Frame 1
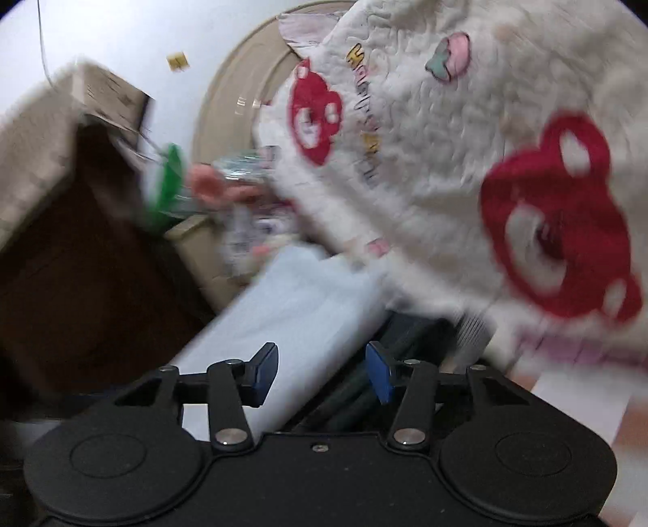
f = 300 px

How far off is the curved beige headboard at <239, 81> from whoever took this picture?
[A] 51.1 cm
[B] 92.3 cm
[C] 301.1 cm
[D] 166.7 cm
B
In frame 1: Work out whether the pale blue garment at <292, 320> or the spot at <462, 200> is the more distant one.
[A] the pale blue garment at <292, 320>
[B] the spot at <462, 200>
B
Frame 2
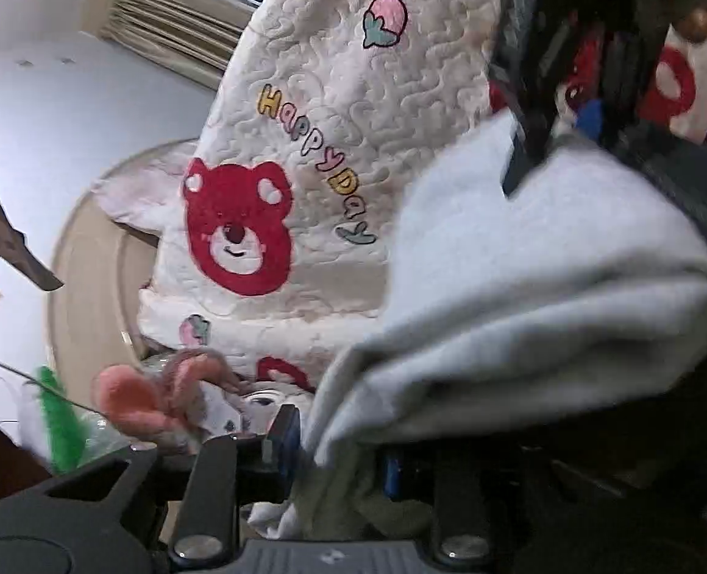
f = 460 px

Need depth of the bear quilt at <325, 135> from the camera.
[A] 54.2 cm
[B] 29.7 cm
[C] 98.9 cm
A
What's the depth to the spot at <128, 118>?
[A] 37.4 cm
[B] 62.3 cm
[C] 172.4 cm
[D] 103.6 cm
C
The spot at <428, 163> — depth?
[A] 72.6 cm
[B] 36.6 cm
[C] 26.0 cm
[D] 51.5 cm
D
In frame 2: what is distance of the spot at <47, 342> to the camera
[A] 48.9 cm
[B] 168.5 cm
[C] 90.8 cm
C
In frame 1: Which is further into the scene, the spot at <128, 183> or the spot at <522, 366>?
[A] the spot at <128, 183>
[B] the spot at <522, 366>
A
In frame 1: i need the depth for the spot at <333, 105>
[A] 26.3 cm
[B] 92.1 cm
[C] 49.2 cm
C
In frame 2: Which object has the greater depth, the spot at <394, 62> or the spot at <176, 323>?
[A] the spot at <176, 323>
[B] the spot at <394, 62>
A
